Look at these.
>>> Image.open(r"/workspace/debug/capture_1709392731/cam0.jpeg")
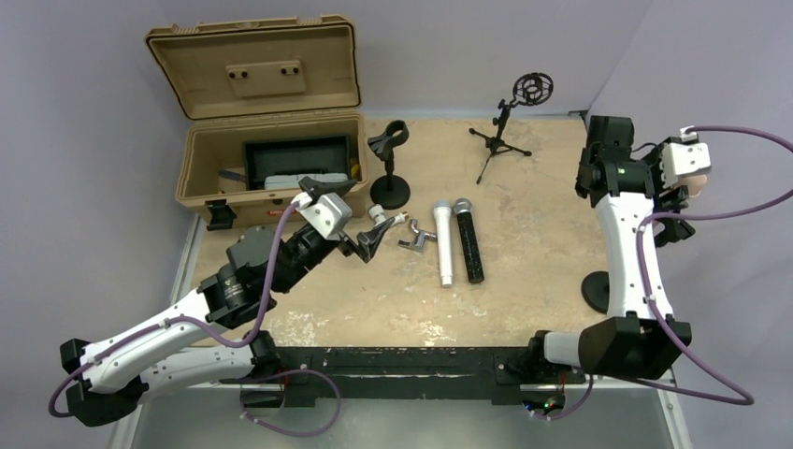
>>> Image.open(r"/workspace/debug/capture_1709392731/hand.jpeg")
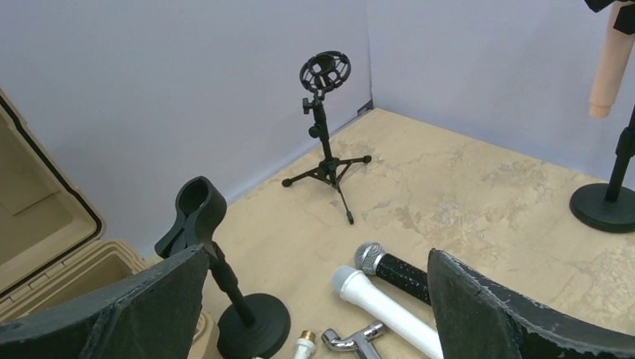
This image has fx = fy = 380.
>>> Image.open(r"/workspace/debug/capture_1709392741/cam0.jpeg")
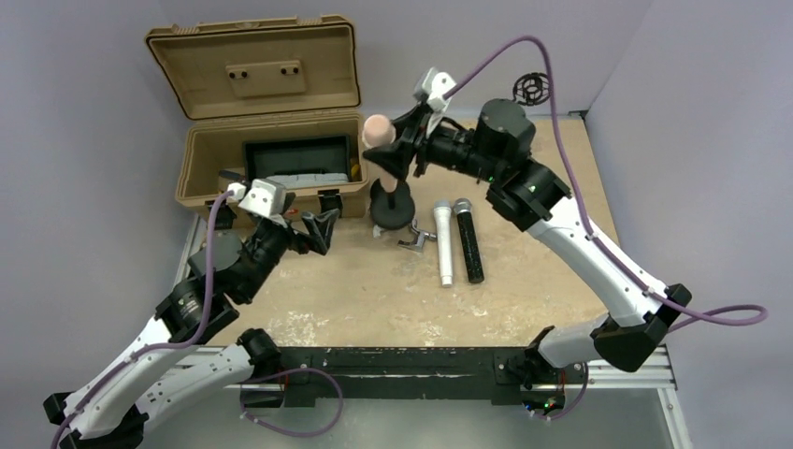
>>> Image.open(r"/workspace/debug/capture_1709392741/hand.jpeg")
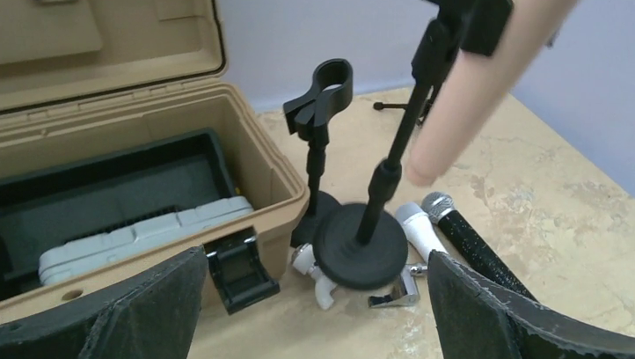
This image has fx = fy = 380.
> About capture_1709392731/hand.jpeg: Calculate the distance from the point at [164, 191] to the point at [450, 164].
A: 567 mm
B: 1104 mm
A: 567 mm
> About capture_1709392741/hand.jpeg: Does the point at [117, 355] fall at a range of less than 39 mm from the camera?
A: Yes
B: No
B: No
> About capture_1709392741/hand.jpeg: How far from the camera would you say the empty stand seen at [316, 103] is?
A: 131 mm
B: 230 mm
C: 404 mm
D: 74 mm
C: 404 mm
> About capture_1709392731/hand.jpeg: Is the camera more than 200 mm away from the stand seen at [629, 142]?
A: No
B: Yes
B: Yes
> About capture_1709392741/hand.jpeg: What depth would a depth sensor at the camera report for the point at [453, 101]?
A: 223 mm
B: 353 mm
A: 223 mm
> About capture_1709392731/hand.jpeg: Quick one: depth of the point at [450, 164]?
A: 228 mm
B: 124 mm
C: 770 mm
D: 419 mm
C: 770 mm
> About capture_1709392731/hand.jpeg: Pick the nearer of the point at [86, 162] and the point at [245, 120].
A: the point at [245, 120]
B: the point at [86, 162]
B: the point at [86, 162]
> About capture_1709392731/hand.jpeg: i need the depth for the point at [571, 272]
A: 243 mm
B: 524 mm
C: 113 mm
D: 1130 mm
B: 524 mm
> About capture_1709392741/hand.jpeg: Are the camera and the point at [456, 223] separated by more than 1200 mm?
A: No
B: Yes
A: No
